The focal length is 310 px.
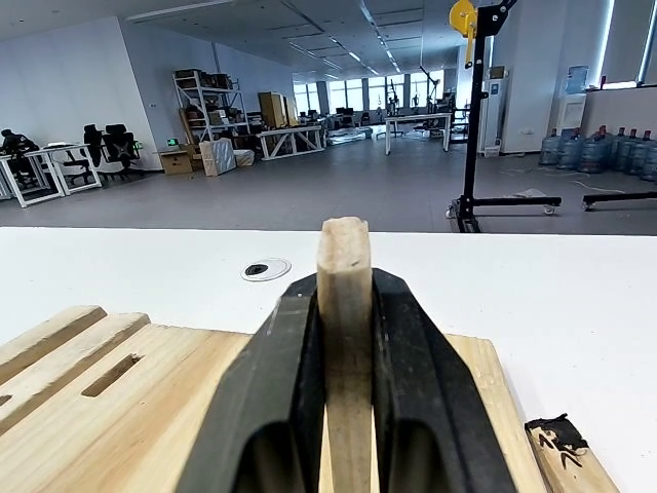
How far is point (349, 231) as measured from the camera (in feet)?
0.281

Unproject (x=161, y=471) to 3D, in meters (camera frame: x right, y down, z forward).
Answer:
(-0.066, 0.078, 0.115)

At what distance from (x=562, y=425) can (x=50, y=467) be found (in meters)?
0.209

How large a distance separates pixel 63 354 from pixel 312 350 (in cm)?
19.1

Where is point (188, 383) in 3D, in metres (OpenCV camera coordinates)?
(-0.074, 0.060, 0.153)

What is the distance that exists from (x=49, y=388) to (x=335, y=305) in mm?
177

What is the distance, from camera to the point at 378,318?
0.069 meters

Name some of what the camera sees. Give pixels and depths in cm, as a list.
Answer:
- short wooden crossbar (343, 307): 7.2 cm

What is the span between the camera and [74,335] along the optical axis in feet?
0.667

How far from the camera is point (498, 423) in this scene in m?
0.130

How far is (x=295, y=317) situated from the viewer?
0.068 m

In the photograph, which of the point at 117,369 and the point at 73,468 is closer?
the point at 73,468

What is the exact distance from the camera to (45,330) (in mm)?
200

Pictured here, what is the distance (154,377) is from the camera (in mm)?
157

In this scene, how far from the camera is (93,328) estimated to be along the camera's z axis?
0.196 meters

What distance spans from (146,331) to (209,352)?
0.170 feet

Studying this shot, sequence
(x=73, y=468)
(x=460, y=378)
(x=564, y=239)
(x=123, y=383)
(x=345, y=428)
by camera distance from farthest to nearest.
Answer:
1. (x=564, y=239)
2. (x=123, y=383)
3. (x=73, y=468)
4. (x=345, y=428)
5. (x=460, y=378)

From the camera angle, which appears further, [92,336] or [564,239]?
[564,239]
